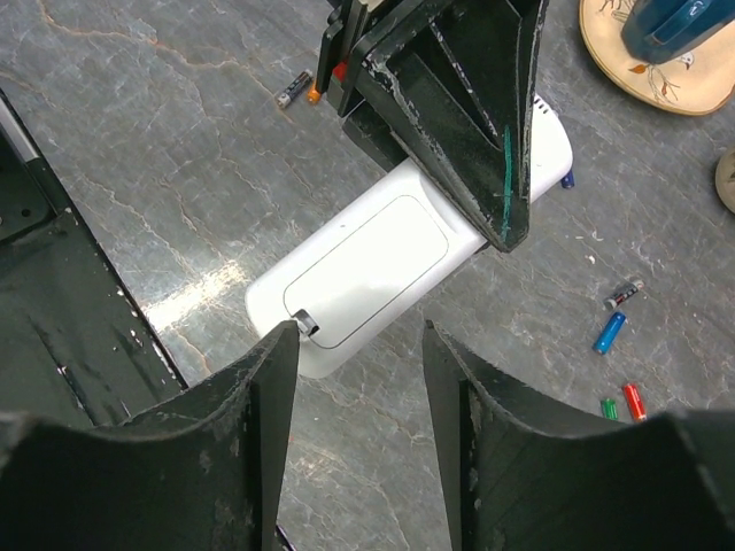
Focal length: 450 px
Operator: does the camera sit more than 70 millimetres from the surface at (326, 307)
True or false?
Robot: True
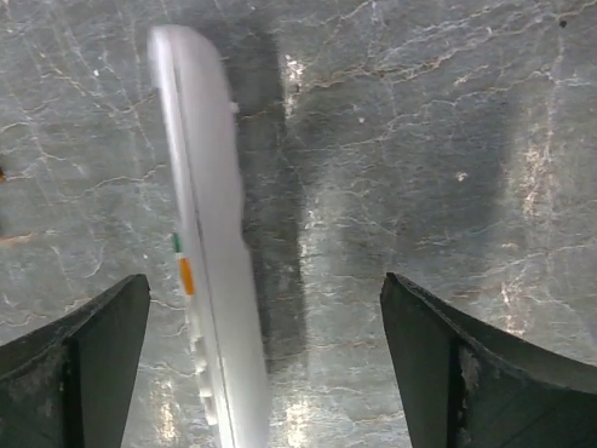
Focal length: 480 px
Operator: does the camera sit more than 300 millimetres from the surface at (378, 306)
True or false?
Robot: False
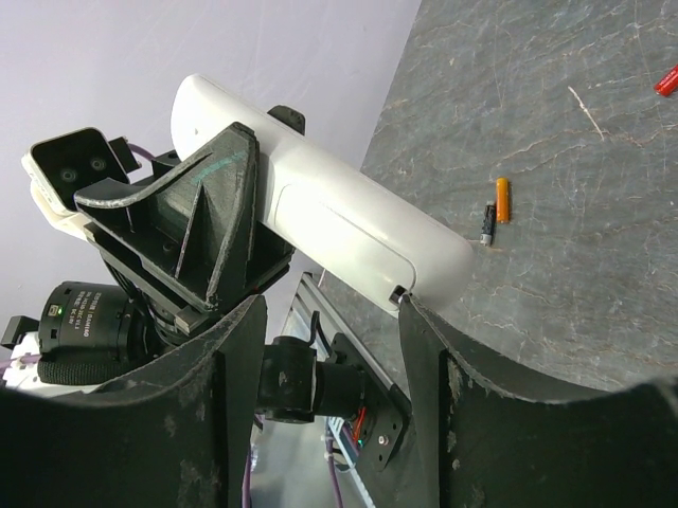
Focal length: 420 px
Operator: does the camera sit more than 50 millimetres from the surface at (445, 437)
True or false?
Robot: True
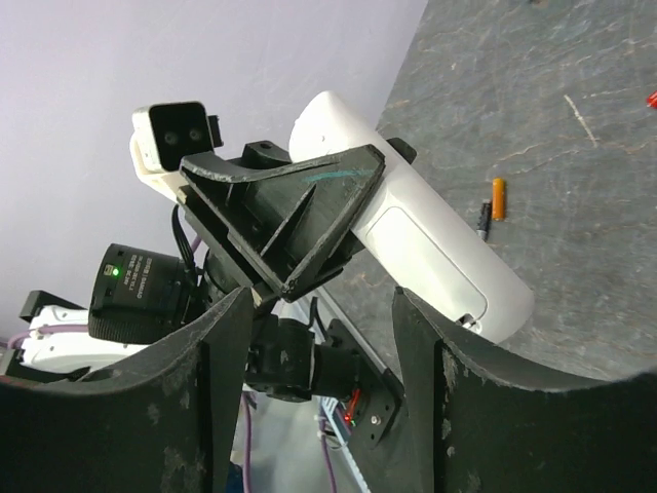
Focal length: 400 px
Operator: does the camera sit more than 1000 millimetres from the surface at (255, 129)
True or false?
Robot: False
